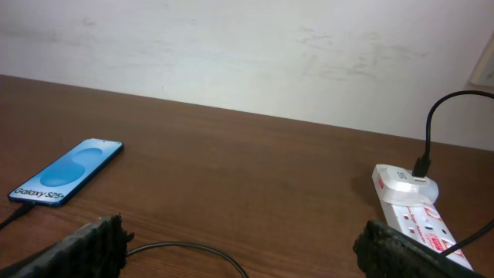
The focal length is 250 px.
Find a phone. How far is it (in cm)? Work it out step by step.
Pixel: (50, 188)
Edge pixels: (32, 202), (117, 141)
Apparent size = √((117 - 32)² + (202 - 141)²) = 105 px
Physical size ≈ 15.5 cm
Depth = focal length × physical size / apparent size = 250 × 15.5 / 105 = 36.9 cm
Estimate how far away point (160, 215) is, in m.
0.323
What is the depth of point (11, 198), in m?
0.319
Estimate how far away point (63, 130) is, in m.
0.493
